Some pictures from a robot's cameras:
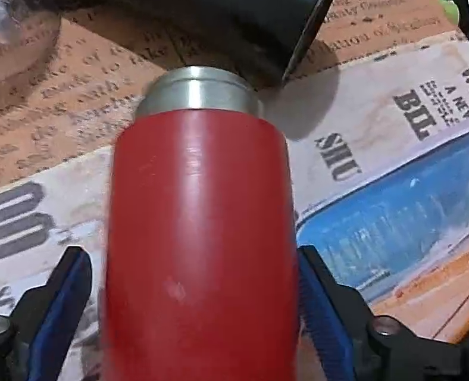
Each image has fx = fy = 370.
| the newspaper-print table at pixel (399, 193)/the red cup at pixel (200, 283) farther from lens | The newspaper-print table |
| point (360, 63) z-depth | 190 millimetres |
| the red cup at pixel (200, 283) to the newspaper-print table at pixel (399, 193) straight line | 123 millimetres |
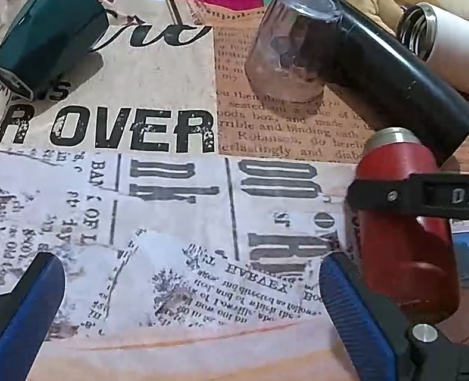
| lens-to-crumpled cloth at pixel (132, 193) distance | 231 millimetres |
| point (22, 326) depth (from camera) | 75 millimetres |
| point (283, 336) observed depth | 198 millimetres |
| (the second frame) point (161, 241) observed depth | 216 millimetres |
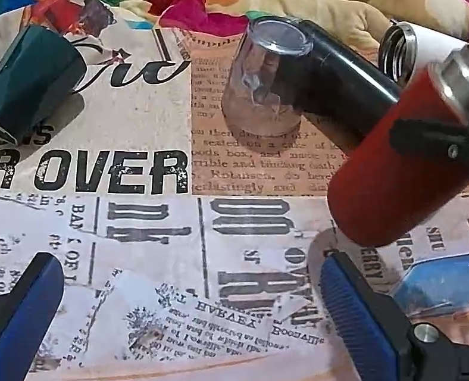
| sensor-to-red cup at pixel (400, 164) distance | 165 millimetres |
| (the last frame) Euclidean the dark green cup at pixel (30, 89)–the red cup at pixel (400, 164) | 260 millimetres |
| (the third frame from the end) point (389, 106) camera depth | 183 millimetres |
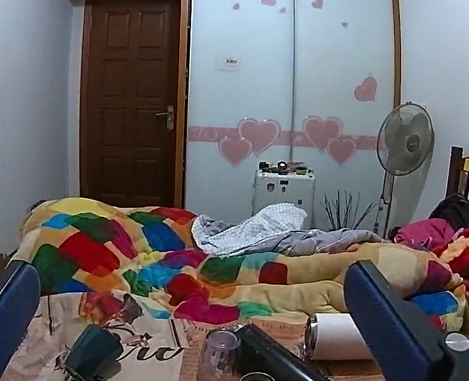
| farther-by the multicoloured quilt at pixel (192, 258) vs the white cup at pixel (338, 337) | 581 millimetres |
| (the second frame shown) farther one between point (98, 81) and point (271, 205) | Point (98, 81) |
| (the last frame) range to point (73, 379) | 504 millimetres |
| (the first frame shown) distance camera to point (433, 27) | 211 millimetres |
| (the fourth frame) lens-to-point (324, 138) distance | 2464 millimetres |
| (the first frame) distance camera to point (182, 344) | 78 millimetres |
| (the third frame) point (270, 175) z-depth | 292 millimetres |
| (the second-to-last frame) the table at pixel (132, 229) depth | 247 millimetres |
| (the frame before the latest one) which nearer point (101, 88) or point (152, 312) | Point (152, 312) |
